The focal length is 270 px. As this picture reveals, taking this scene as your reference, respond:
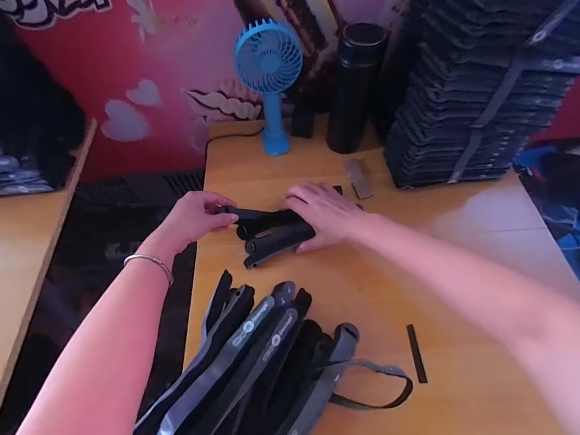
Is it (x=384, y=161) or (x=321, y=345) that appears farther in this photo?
(x=384, y=161)

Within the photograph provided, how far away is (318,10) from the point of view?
18.49 inches

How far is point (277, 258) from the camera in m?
0.469

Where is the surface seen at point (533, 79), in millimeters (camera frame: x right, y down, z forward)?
(375, -212, 418)

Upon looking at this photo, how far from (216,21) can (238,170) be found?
253 millimetres

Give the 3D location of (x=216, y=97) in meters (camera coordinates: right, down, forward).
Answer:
(-0.157, -0.256, 0.577)

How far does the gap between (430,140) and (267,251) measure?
31.4 centimetres

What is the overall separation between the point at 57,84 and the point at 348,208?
1.839 feet

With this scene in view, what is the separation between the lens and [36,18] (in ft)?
1.450

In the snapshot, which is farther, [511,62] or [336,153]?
[336,153]

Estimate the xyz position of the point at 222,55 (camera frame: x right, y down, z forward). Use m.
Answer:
(-0.128, -0.306, 0.512)

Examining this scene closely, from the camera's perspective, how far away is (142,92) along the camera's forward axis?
1.813 ft

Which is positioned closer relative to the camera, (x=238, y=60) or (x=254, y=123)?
(x=238, y=60)

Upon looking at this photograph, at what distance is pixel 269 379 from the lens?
1.036 feet

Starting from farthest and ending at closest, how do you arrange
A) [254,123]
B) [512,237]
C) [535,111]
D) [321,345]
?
[254,123]
[512,237]
[535,111]
[321,345]

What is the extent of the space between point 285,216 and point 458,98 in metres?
0.317

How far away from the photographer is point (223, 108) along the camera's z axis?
601 millimetres

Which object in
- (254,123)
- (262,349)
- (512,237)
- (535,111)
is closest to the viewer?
(262,349)

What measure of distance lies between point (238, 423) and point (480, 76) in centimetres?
53.4

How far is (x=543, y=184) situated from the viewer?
627 millimetres

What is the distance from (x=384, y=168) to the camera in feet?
1.752

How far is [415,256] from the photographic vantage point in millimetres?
323

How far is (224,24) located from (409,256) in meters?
0.483
